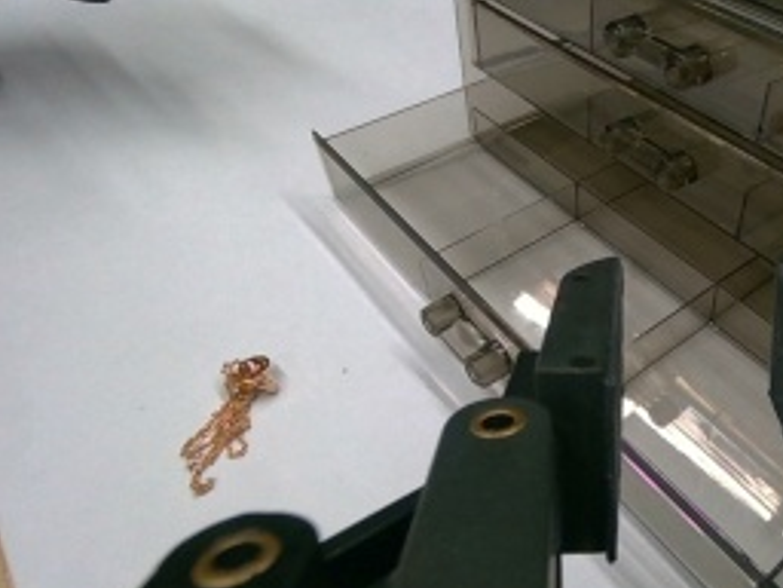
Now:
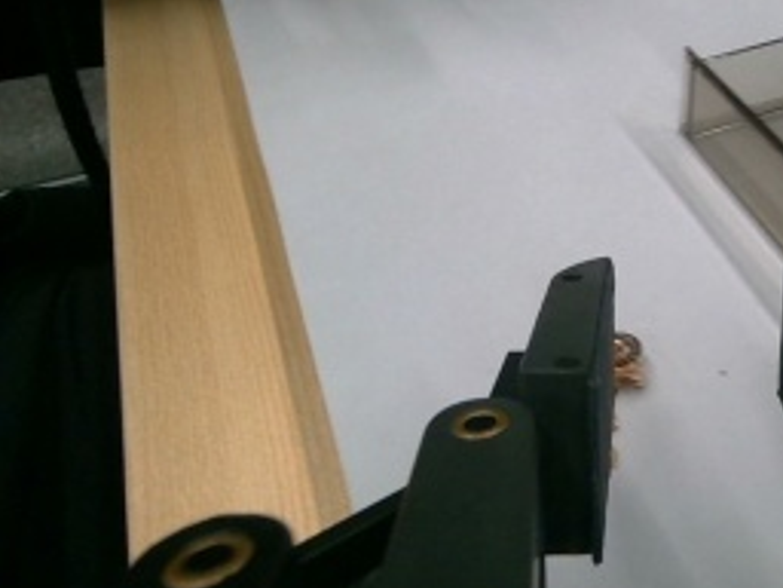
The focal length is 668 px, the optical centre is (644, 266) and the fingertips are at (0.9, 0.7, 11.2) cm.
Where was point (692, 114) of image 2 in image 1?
[336, 183]
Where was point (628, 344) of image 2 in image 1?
[258, 362]
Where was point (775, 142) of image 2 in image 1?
[381, 201]
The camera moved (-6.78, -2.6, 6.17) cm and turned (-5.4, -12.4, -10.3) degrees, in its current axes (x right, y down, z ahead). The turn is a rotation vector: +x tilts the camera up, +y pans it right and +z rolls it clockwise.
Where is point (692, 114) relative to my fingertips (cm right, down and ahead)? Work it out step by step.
Same point in image 1: (336, 183)
Lens distortion: small
Without the rotation = (336, 183) rotated by (5.4, 12.4, 10.3) degrees = (517, 87)
Disparity in x = 517 - 692 = -175 px
Pixels from centre = 517 - 644 = -127 px
Depth = (focal length * move right - pixels from centre * move ahead) / disparity = (668 * (-6.78) - (-127) * 6.17) / (-175) = (-4529.04 - (-783.59)) / (-175) = -3745.45 / (-175) = 21.4 cm
Right of the camera = (x - centre x) * depth / focal length = (692 - 644) * 21.4 / 668 = 1.5 cm
Down from the camera = (y - centre y) * depth / focal length = (114 - 266) * 21.4 / 668 = -4.9 cm
Offset = (right, down, depth) - fingertips = (1.5, -4.9, 21.4) - (0.9, 0.7, 11.2) = (0.6, -5.6, 10.2) cm
Between the fingers? no
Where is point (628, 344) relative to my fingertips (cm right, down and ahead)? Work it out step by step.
Same point in image 1: (258, 362)
Lens distortion: small
Without the rotation = (258, 362) rotated by (5.4, 12.4, 10.3) degrees = (428, 241)
Disparity in x = 428 - 628 = -200 px
Pixels from centre = 428 - 644 = -216 px
Depth = (focal length * move right - pixels from centre * move ahead) / disparity = (668 * (-6.78) - (-216) * 6.17) / (-200) = (-4529.04 - (-1332.72)) / (-200) = -3196.32 / (-200) = 16.0 cm
Right of the camera = (x - centre x) * depth / focal length = (628 - 644) * 16.0 / 668 = -0.4 cm
Down from the camera = (y - centre y) * depth / focal length = (344 - 266) * 16.0 / 668 = 1.9 cm
Offset = (right, down, depth) - fingertips = (-0.4, 1.9, 16.0) - (0.9, 0.7, 11.2) = (-1.3, 1.2, 4.8) cm
Between the fingers? no
